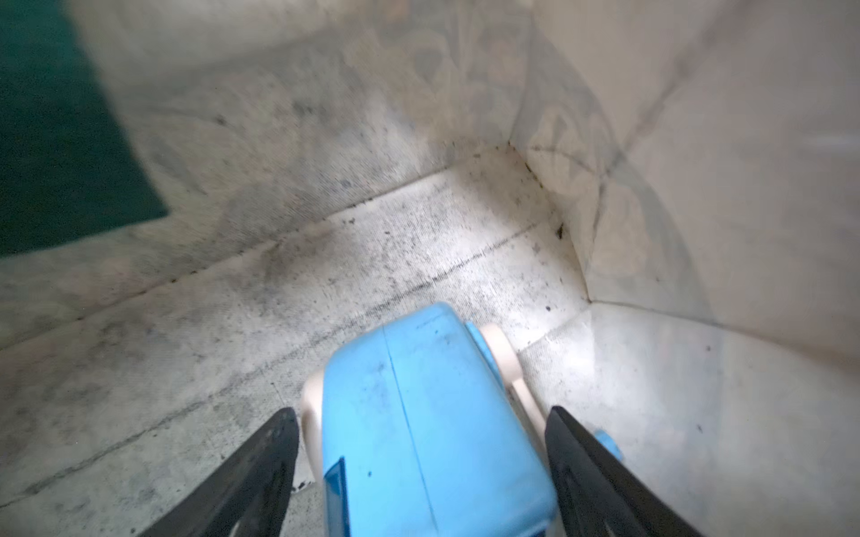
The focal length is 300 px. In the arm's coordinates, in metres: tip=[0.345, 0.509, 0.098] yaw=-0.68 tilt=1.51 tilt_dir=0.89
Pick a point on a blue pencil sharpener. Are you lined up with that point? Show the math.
Blue pencil sharpener: pixel (428, 418)
Going straight down, the gripper lands at: (425, 434)
Gap right in the image ≈ 0.001 m
Gap up in the image ≈ 0.001 m
Image right, in the arm's axes = (cos(yaw), sin(yaw)) = (cos(-0.68), sin(-0.68)) = (0.778, -0.629)
Image up, in the arm's axes = (-sin(yaw), cos(yaw)) = (0.629, 0.778)
Move = gap right · image right + gap up · image up = 0.001 · (0.778, -0.629) + 0.001 · (0.629, 0.778) = (0.001, 0.000) m
Target = tip + move = (0.345, 0.509) + (0.001, 0.000) = (0.346, 0.509) m
Distance to move = √(0.001² + 0.000²) = 0.001 m
Lined up (within 0.02 m)? 0.001 < 0.02, so yes
